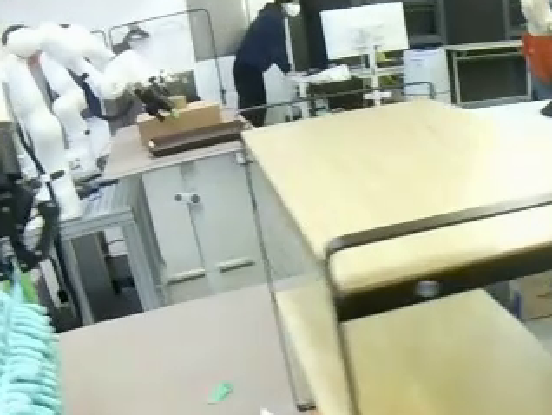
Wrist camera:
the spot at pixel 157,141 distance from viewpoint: 8.0 feet
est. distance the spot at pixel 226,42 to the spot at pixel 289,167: 19.5 feet
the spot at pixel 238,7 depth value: 20.0 feet
